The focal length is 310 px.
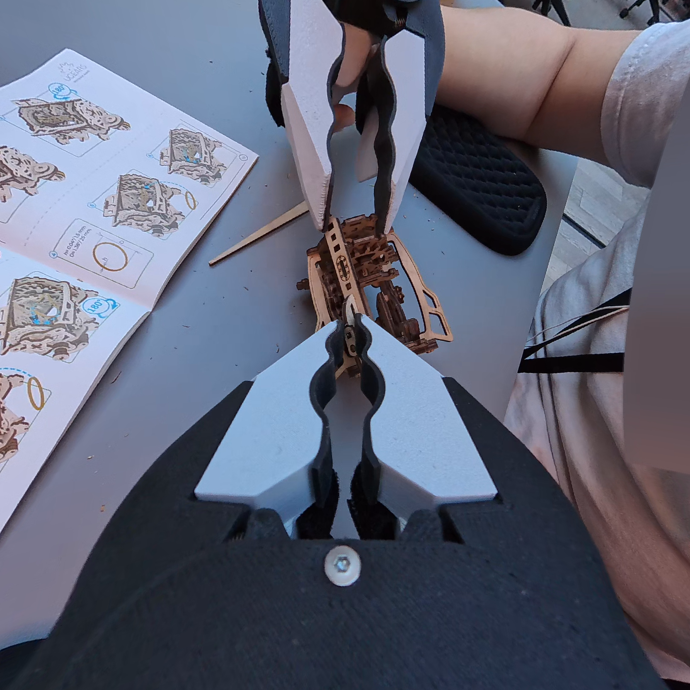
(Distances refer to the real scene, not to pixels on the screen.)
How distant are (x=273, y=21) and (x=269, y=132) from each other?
130 millimetres

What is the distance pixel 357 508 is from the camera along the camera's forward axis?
0.193 metres

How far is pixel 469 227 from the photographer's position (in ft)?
0.985

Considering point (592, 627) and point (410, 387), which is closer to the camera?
point (592, 627)

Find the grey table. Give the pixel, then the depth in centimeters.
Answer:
(222, 339), 20.0 centimeters

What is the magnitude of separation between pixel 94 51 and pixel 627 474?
1.575ft

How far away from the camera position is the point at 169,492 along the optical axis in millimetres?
66

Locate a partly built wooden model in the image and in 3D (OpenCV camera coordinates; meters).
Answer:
[366,283], at (0.013, -0.034, 0.173)

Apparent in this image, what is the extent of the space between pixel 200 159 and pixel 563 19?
3.600 meters

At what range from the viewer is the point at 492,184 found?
0.311m

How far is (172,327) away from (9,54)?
0.703 ft

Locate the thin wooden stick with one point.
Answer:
(258, 235)

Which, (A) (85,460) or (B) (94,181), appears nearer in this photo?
(A) (85,460)

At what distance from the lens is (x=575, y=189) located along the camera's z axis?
1859 mm

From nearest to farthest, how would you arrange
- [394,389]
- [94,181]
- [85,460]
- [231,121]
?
1. [394,389]
2. [85,460]
3. [94,181]
4. [231,121]

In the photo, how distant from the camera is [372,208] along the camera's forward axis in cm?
27.5

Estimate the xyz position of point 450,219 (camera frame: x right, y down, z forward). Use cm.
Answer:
(10.4, -12.2, 30.2)

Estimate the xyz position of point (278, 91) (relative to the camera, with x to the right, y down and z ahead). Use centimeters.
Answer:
(-3.6, -14.1, 17.6)

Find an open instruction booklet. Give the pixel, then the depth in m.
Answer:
(81,219), 0.188 m

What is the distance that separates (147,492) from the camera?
6.6cm

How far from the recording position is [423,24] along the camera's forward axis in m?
0.165
